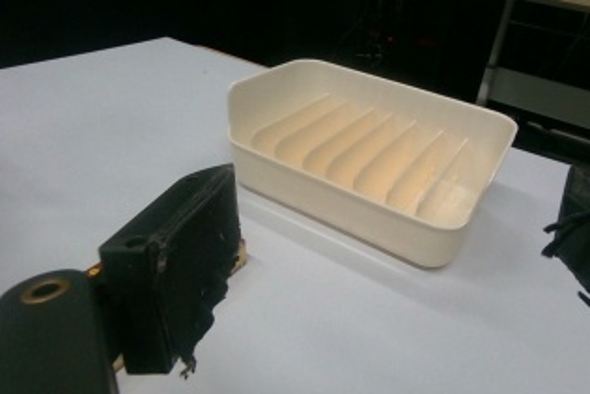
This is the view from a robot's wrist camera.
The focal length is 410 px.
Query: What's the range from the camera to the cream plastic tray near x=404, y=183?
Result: The depth is 316 mm.
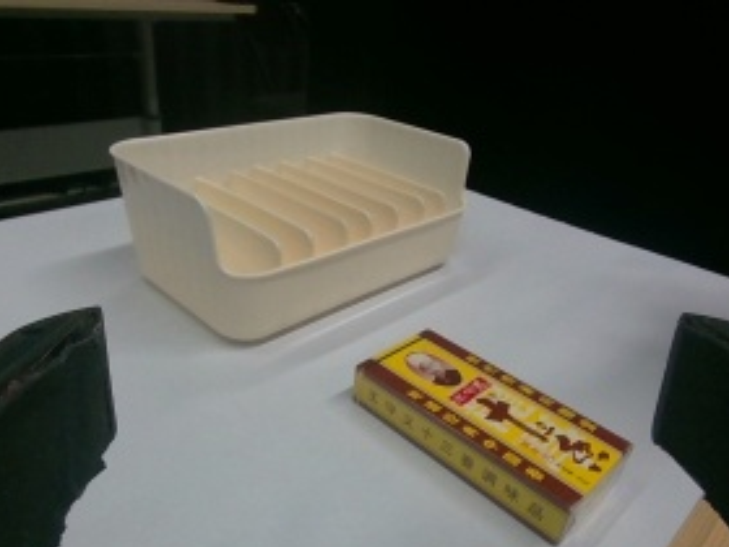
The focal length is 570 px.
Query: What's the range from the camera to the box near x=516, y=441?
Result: The depth is 249 mm.
